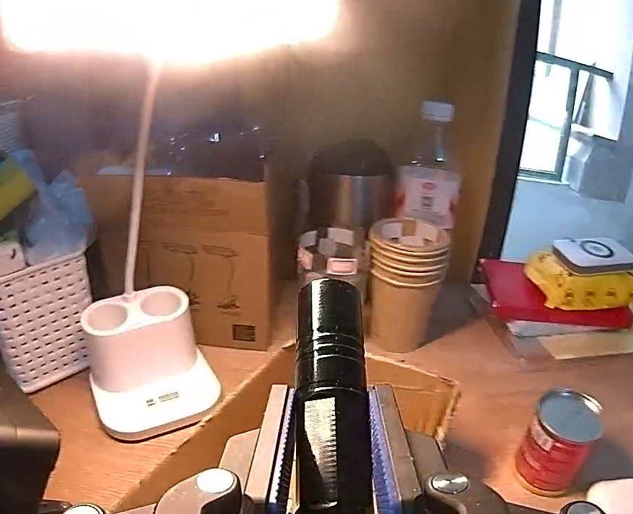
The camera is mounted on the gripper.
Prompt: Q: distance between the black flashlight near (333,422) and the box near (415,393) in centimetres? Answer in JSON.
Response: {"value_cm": 20.7}

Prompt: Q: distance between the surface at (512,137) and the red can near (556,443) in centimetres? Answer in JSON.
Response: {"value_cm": 42.9}

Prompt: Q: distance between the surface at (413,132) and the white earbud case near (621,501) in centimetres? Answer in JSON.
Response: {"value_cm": 38.5}

